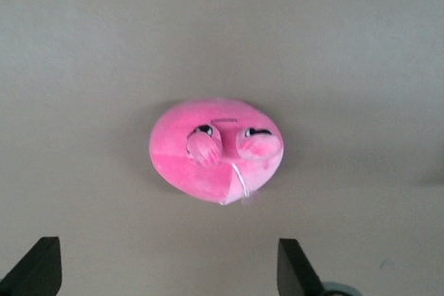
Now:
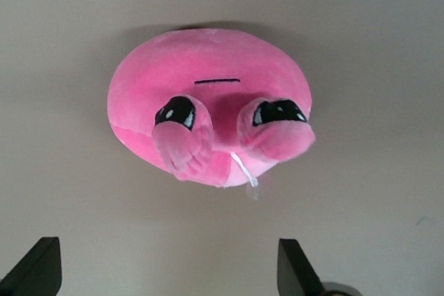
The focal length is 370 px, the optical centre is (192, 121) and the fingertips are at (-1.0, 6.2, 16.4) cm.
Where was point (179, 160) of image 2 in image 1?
[203, 150]
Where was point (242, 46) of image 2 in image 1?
[239, 106]
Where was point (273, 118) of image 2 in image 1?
[257, 132]
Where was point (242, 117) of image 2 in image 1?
[239, 135]
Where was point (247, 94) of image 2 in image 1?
[241, 127]
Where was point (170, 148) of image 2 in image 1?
[199, 143]
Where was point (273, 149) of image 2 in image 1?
[256, 148]
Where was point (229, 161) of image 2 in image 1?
[231, 171]
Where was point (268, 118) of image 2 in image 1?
[254, 133]
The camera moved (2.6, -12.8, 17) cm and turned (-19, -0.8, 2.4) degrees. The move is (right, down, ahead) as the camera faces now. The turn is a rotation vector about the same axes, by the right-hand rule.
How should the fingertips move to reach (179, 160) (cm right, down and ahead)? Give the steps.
In image 1: (203, 150)
Lens distortion: small
With the camera's turn undone = (203, 150) rotated by (19, 0.8, -2.4) degrees = (207, 25)
Parallax in y = 25 − 160 = -135 px
Pixels from centre = 25 − 121 = -96 px
Depth = (focal length × move down − pixels from centre × move ahead) ÷ parallax = (370 × (-12.8) − (-96) × 17) ÷ (-135) = (-4736 − (-1632)) ÷ (-135) = -3104 ÷ (-135) = 23.0 cm
Right of the camera = (x − centre x) × depth ÷ focal length = (179 − 192) × 23.0 ÷ 370 = -0.8 cm
Down from the camera = (y − centre y) × depth ÷ focal length = (160 − 121) × 23.0 ÷ 370 = 2.4 cm
Offset = (right, down, depth) − fingertips = (-0.8, 2.4, 23.0) − (-1.0, 6.2, 16.4) = (0.2, -3.8, 6.6) cm
Between the fingers? no
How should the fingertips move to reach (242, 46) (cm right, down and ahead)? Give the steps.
In image 1: (239, 106)
Lens distortion: small
With the camera's turn undone = (239, 106) rotated by (19, 0.8, -2.4) degrees = (245, -26)
Parallax in y = -26 − 46 = -72 px
Pixels from centre = -26 − 121 = -147 px
Depth = (focal length × move down − pixels from centre × move ahead) ÷ parallax = (370 × (-12.8) − (-147) × 17) ÷ (-72) = (-4736 − (-2499)) ÷ (-72) = -2237 ÷ (-72) = 31.1 cm
Right of the camera = (x − centre x) × depth ÷ focal length = (242 − 192) × 31.1 ÷ 370 = 4.2 cm
Down from the camera = (y − centre y) × depth ÷ focal length = (46 − 121) × 31.1 ÷ 370 = -6.3 cm
Offset = (right, down, depth) − fingertips = (4.2, -6.3, 31.1) − (-1.0, 6.2, 16.4) = (5.2, -12.5, 14.7) cm
Between the fingers? no
